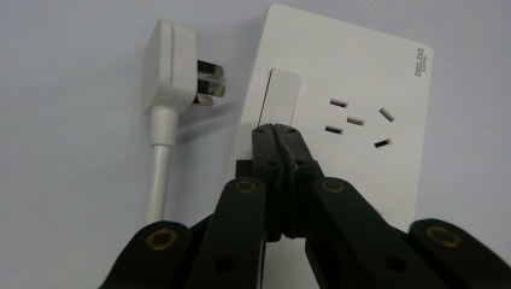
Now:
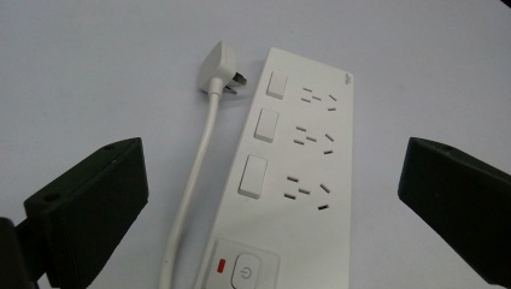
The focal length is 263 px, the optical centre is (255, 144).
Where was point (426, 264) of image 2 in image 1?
out of view
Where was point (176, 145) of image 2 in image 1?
[119, 220]
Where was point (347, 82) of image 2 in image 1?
[420, 70]
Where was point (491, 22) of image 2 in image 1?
out of view
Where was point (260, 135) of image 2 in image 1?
hidden
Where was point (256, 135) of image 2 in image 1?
hidden
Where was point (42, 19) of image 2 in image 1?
out of view
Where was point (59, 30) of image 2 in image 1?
out of view
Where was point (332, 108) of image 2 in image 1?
[383, 141]
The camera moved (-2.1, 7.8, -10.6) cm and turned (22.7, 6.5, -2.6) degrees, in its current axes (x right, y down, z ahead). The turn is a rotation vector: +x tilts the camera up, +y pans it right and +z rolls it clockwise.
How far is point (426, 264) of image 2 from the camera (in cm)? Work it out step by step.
Match in image 1: out of view, so can't triangulate
Estimated depth ~ 19.2 cm
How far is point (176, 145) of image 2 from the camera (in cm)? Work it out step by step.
Match in image 1: (119, 220)
Lens distortion: small
Corrected for the turn = (119, 220) rotated by (-22.7, -6.5, 2.6) degrees = (32, 359)
Parallax in y = 359 - 145 = 214 px
Pixels from centre = 359 - 144 = 215 px
Depth = (focal length * move down - pixels from centre * move ahead) / parallax = (263 * 7.8 - 215 * (-10.6)) / 214 = (2051.4 - (-2279)) / 214 = 4330.4 / 214 = 20.2 cm
